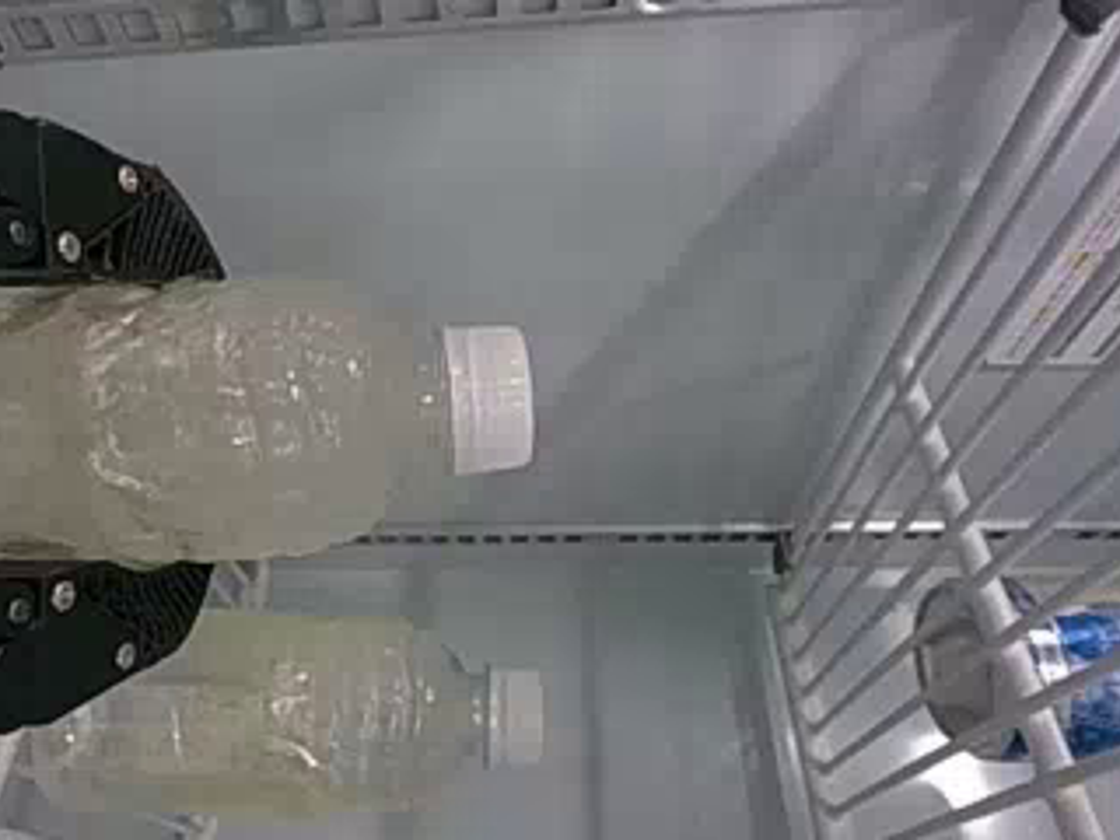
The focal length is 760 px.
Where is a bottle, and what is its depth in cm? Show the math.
Location: (190, 421)
Edges: (183, 285), (183, 558)
Size in the image = 558 - 285 = 273 px
Actual size ≈ 5.3 cm
Depth = focal length · actual size / size in the image = 760 · 5.3 / 273 = 14.8 cm
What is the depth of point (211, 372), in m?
0.140
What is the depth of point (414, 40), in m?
0.192
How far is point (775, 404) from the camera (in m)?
0.306
